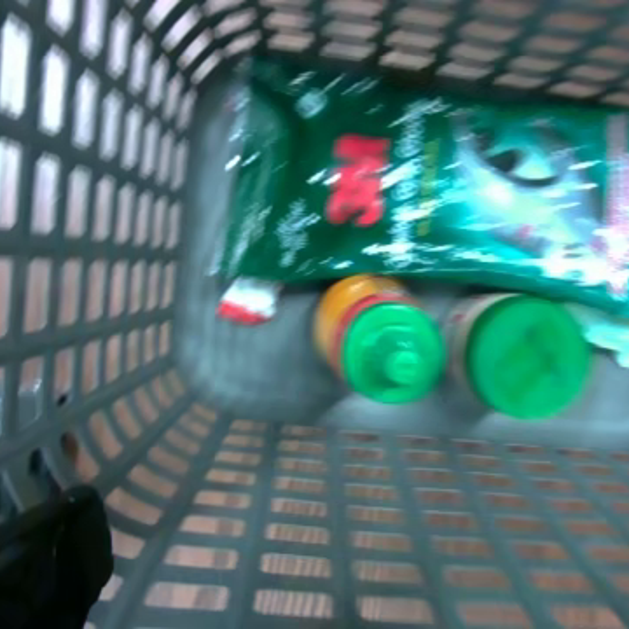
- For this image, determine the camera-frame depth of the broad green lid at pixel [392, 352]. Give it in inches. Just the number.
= 10.6
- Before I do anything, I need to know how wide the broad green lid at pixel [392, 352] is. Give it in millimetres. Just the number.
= 51
